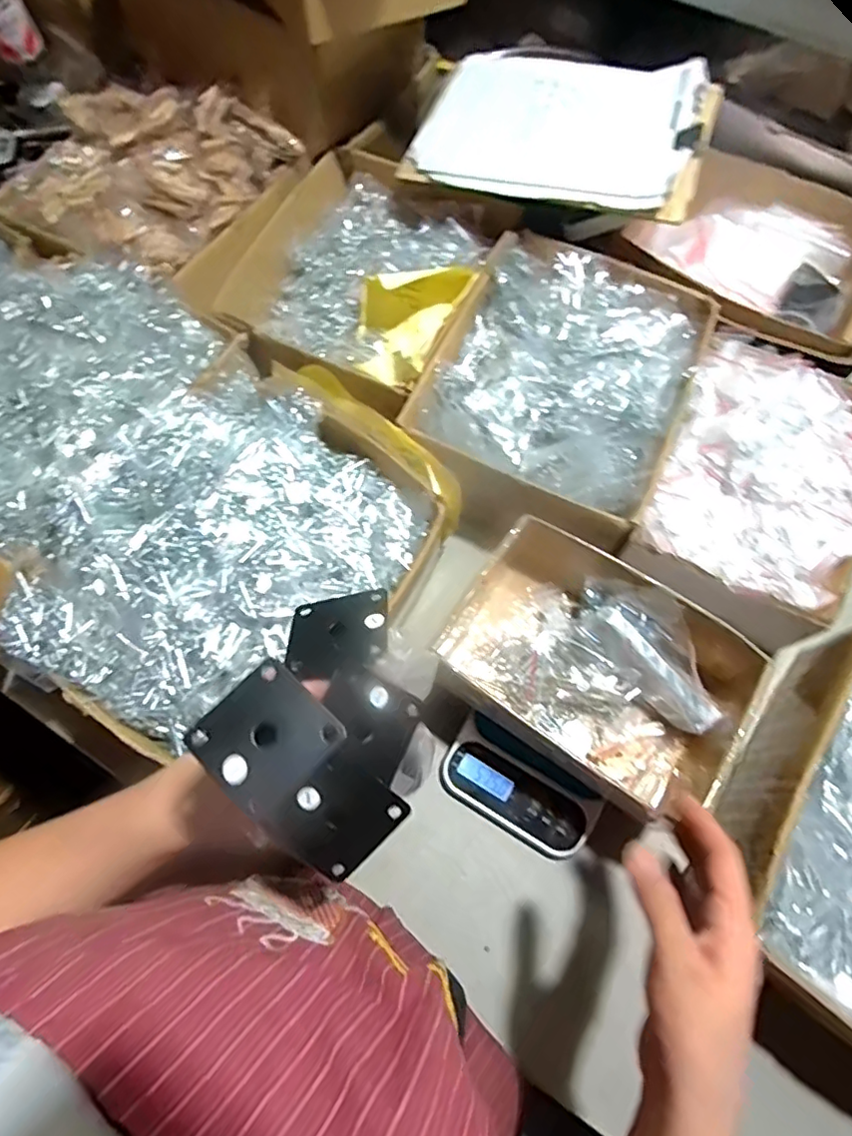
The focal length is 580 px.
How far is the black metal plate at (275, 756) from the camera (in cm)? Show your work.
Edge pixels: (221, 788), (314, 699)
Physical span ≈ 5.9 cm
Apparent span = sqrt((314 - 221)^2 + (788 - 699)^2) = 129 px
Distance = focal length * physical span / apparent span = 580 * 5.9 / 129 = 26.5 cm
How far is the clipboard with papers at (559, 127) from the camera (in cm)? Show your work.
Edge pixels: (418, 129), (708, 143)
Physical span ≈ 33.9 cm
Apparent span = sqrt((708 - 418)^2 + (143 - 129)^2) = 290 px
Distance = focal length * physical span / apparent span = 580 * 33.9 / 290 = 67.8 cm
